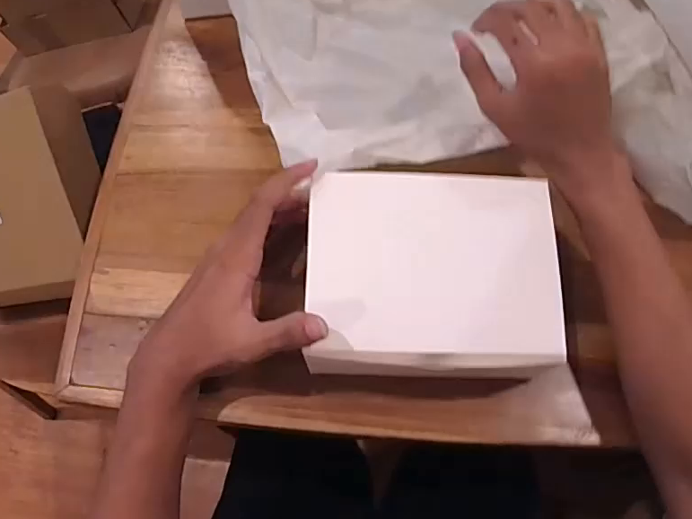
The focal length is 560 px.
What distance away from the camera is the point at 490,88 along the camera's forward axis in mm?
366

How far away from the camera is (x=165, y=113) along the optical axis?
479 millimetres

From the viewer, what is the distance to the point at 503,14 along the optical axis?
349 mm

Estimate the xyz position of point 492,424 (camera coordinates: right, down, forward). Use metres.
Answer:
(0.106, 0.115, 0.374)

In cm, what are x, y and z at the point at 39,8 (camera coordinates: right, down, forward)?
(-55.2, -48.4, 83.8)

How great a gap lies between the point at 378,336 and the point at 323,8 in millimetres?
296

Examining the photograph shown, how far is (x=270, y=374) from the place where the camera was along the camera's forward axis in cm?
38.2

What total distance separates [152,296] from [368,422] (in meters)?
0.19

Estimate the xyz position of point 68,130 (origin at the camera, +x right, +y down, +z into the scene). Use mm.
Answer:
(-323, -160, 586)

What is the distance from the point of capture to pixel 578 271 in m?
0.41

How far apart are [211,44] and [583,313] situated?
0.42 m

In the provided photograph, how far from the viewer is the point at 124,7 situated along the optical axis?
0.84 meters

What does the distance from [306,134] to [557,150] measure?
0.18m

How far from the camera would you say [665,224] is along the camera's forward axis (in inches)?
17.32

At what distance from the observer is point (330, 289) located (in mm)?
335

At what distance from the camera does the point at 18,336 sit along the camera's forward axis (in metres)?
0.72
